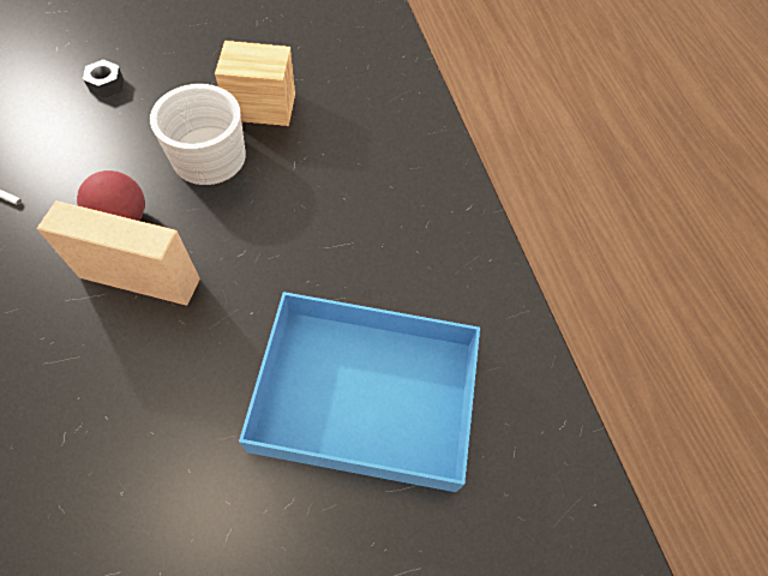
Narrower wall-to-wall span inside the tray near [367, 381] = 9.2 cm
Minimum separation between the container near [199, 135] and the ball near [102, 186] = 3.1 cm
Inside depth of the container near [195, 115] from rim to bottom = 3.8 cm
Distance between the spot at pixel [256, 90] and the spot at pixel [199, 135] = 5.8 cm
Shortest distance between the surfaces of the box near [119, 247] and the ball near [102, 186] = 1.0 cm
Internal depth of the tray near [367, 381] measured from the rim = 2.6 cm
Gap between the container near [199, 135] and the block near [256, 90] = 0.9 cm
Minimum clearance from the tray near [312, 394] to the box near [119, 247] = 6.6 cm
